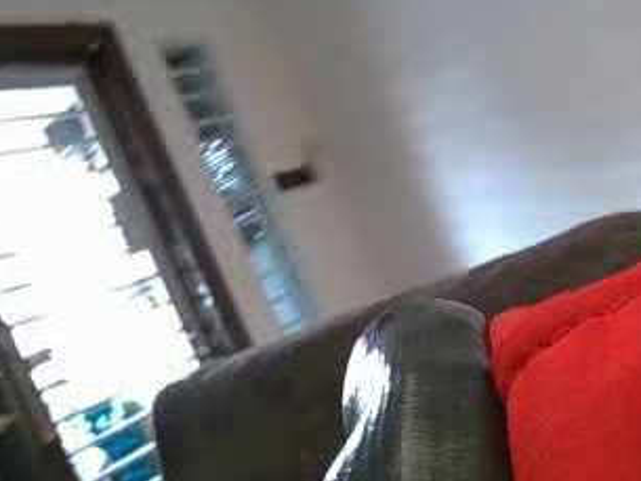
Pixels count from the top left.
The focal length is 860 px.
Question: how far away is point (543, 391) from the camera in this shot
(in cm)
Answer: 6.5

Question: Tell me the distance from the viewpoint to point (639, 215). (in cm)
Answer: 73.1

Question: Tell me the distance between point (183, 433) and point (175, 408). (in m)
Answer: 0.037

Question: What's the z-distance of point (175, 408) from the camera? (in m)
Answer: 1.004

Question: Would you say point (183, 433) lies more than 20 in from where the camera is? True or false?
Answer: true

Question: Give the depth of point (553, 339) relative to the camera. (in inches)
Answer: 2.8

